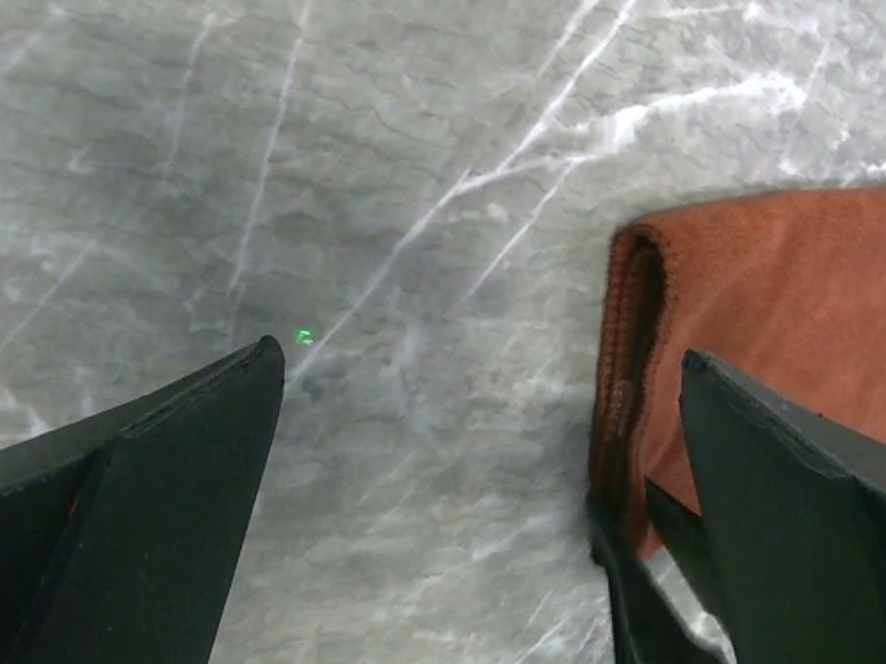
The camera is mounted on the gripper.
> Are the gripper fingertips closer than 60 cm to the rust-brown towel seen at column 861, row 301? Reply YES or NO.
YES
